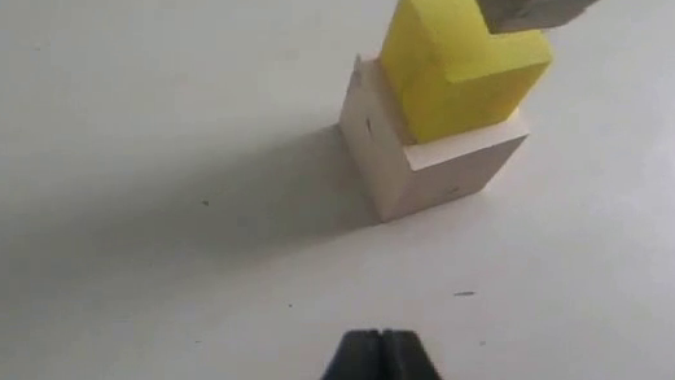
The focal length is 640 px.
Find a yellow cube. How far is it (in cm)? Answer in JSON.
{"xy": [457, 78], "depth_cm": 29.9}
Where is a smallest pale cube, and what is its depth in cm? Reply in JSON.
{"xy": [412, 178], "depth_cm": 35.6}
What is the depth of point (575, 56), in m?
0.51
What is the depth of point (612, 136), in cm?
48.0
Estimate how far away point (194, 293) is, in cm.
37.1
